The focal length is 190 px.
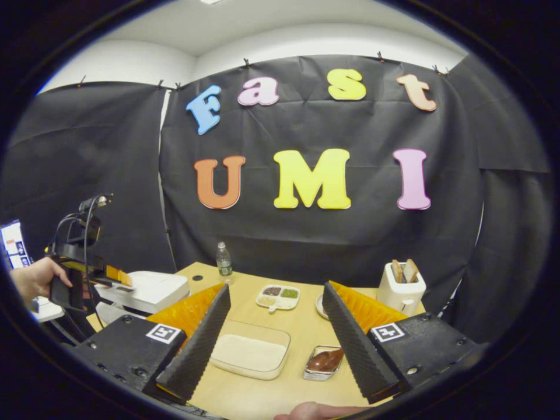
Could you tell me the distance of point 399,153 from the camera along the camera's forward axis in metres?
0.703

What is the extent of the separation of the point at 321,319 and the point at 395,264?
0.332 metres

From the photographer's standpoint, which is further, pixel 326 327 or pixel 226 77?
pixel 226 77

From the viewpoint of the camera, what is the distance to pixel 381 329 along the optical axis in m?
0.063

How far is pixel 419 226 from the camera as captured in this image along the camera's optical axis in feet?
2.257

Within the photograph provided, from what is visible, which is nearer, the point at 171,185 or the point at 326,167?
the point at 326,167

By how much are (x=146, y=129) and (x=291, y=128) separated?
3.005 feet

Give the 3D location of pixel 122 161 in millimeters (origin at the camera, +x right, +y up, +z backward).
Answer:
(-967, 346, -806)

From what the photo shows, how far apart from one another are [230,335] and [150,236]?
0.896m

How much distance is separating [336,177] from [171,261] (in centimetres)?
119.1

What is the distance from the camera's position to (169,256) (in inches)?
42.69

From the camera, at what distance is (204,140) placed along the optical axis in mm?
993

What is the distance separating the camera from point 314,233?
85.9 centimetres

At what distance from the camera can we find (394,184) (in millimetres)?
729

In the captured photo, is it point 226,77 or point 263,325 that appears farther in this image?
point 226,77

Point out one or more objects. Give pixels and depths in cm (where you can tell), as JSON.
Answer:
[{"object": "cooker", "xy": [147, 290]}, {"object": "white toaster", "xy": [401, 289], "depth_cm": 42.2}, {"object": "metal chopstick holder", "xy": [320, 375]}, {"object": "wooden table", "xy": [301, 326], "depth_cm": 49.1}, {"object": "water bottle", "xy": [223, 259]}]

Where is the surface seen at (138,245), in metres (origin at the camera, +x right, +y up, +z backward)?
(-0.865, -0.242, -0.886)

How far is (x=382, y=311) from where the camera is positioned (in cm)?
8.6
